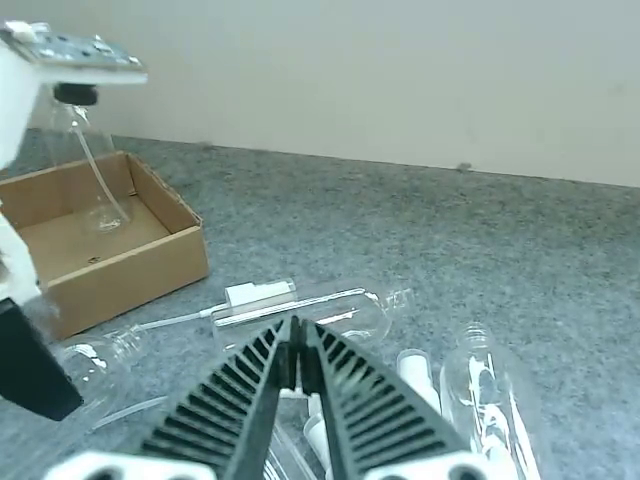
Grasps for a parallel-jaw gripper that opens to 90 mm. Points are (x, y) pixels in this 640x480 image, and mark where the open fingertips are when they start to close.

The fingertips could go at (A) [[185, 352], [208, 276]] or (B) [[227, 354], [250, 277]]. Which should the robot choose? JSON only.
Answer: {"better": "B", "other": "misses"}

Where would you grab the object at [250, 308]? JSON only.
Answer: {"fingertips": [[207, 324], [317, 291]]}

